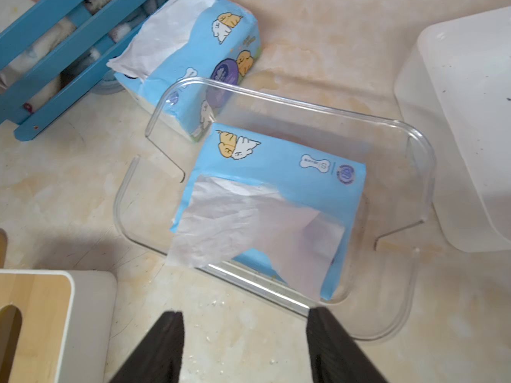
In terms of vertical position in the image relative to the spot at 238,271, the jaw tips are further down.
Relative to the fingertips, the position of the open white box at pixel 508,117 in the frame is higher.
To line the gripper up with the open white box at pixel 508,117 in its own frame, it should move 25.5cm right and 3.1cm up.
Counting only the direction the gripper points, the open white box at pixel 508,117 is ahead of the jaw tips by 18.7cm.
